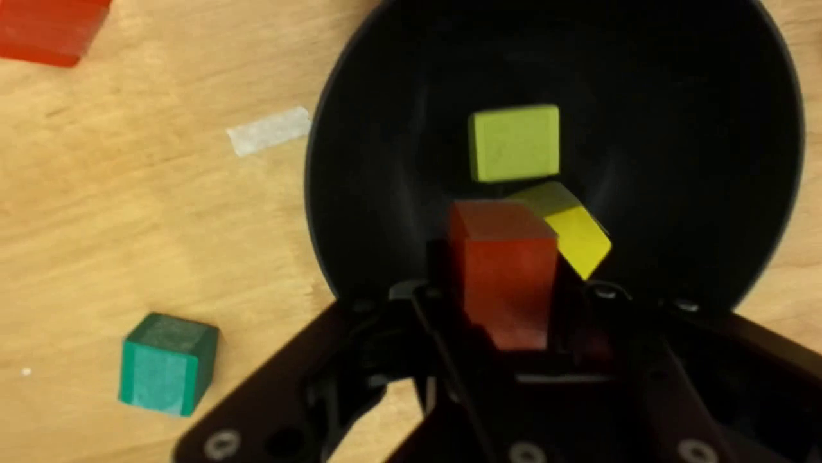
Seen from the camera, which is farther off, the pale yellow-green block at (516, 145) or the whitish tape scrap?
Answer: whitish tape scrap
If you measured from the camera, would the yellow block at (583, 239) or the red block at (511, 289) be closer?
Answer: red block
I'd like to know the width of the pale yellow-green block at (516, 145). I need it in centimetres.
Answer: 4
